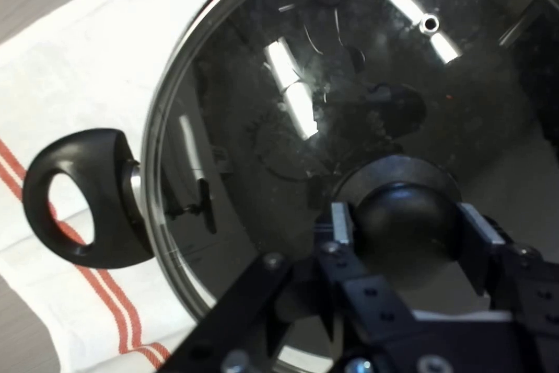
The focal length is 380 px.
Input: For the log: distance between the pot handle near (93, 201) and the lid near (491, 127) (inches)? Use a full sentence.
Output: As the crow flies, the pot handle to the lid is 8.5 inches.
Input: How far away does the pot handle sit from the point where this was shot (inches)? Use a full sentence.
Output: The pot handle lies at roughly 8.4 inches from the camera.
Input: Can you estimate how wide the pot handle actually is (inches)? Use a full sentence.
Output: A gripper closing on the pot handle needs an opening of about 2.5 inches.
